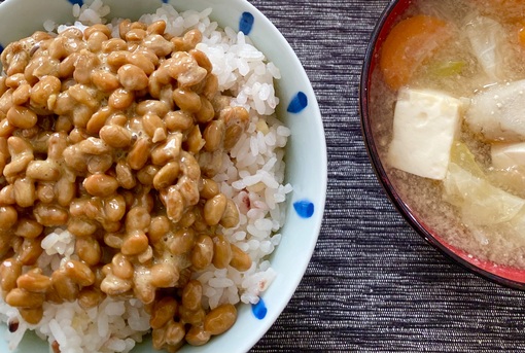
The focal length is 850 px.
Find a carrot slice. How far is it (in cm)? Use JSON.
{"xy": [411, 47], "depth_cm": 25.5}
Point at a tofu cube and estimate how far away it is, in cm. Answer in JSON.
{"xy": [424, 132], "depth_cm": 24.7}
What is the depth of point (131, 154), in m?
0.217
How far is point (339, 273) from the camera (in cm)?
26.0
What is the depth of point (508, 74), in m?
0.258
